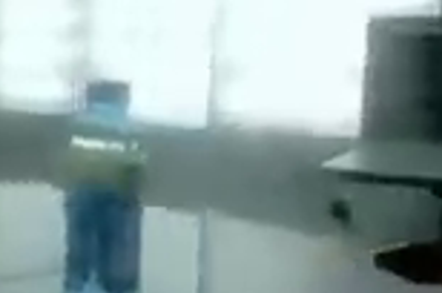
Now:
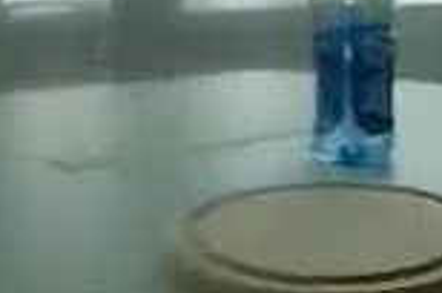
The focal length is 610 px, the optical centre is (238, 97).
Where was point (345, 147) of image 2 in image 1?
out of view
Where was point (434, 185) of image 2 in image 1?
out of view
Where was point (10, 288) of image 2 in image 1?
out of view
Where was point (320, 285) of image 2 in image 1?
out of view
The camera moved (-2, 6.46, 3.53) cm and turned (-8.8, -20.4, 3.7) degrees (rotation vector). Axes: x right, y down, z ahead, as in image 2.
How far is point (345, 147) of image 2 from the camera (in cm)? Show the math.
Match in image 1: out of view, so can't triangulate
Depth by eye ≈ 50.3 cm
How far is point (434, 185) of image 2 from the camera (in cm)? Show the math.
Match in image 1: out of view, so can't triangulate
Depth by eye ≈ 46.3 cm
